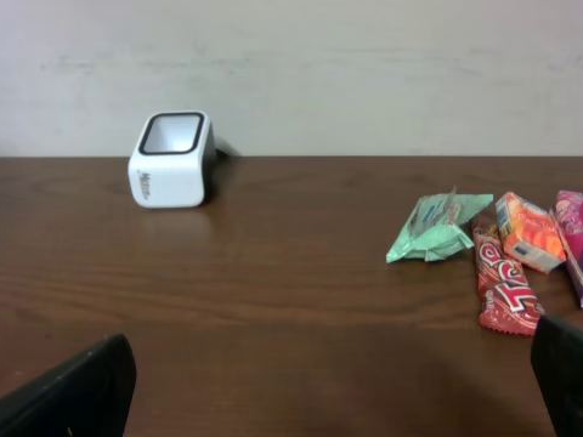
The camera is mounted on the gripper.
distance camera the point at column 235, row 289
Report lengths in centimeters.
Depth: 36.7 cm.
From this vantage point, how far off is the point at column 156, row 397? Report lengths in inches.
10.9 in, roughly.
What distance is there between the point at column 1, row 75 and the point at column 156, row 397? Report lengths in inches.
I'd say 22.8 in.
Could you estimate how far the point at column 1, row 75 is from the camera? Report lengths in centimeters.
Roughly 61.4 cm from the viewpoint.
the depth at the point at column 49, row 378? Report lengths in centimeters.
About 7.3 cm from the camera.
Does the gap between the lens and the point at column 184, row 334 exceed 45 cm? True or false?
false
